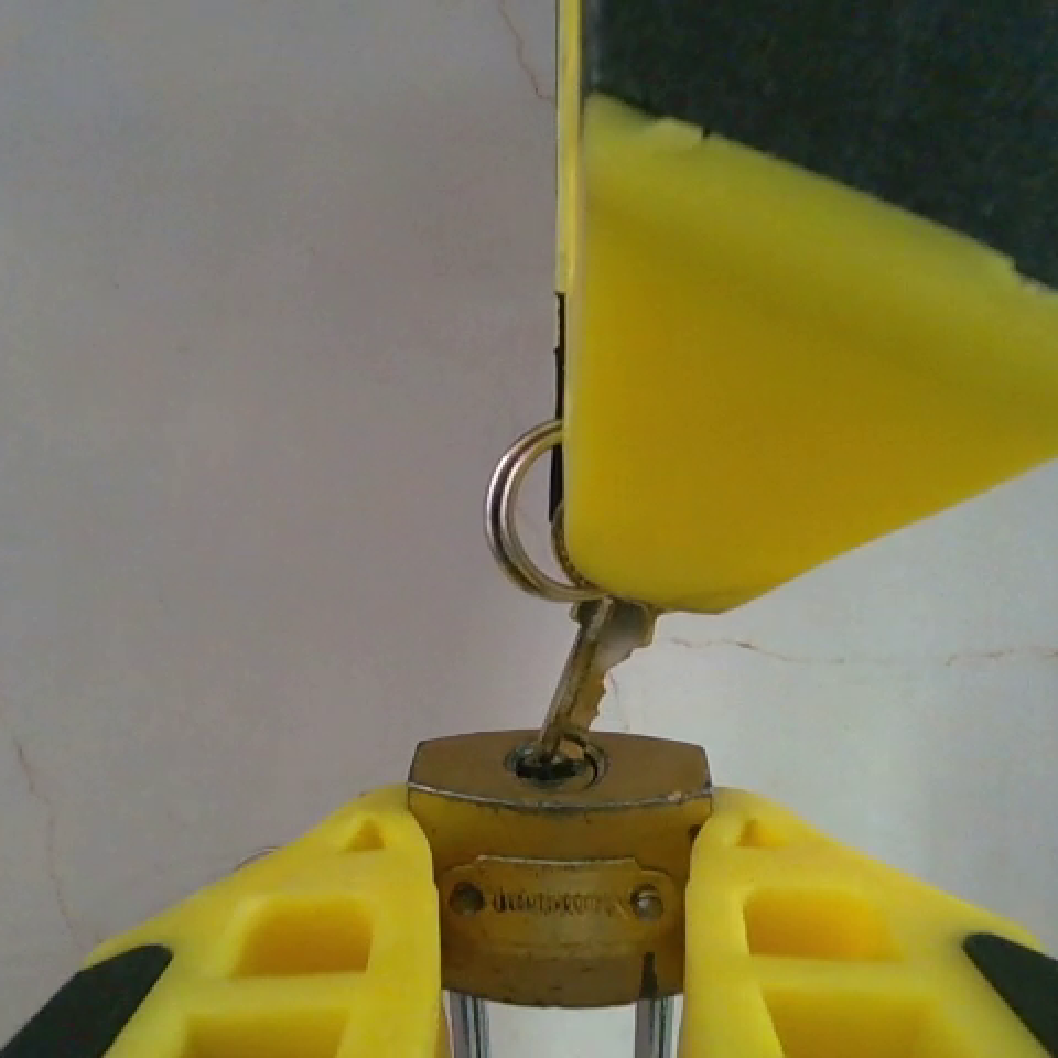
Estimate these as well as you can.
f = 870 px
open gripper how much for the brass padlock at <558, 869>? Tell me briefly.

For the brass padlock at <558, 869>, the width is 2.2 cm.

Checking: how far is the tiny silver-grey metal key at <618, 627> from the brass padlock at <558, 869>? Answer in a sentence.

The segment joining the tiny silver-grey metal key at <618, 627> and the brass padlock at <558, 869> has a length of 2.3 cm.

